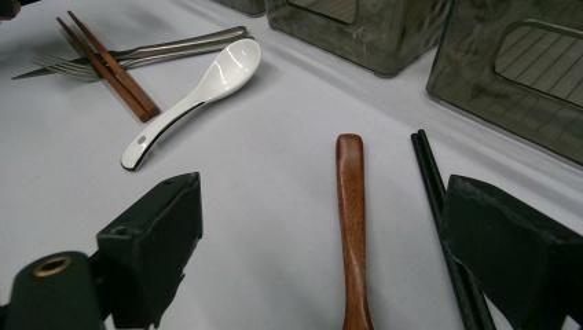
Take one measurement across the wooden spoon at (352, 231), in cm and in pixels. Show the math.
Actual span: about 1.1 cm
Endpoints: (341, 232), (364, 231)
Span in the image = sqrt((364 - 341)^2 + (232 - 231)^2) = 23 px
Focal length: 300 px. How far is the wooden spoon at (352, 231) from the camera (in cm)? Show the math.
Depth = focal length * actual span / span in the image = 300 * 1.1 / 23 = 14.3 cm
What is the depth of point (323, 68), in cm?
24.0
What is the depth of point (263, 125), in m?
0.20
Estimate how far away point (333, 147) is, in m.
0.18
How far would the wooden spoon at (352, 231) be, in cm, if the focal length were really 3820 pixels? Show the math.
Depth = focal length * actual span / span in the image = 3820 * 1.1 / 23 = 182.7 cm
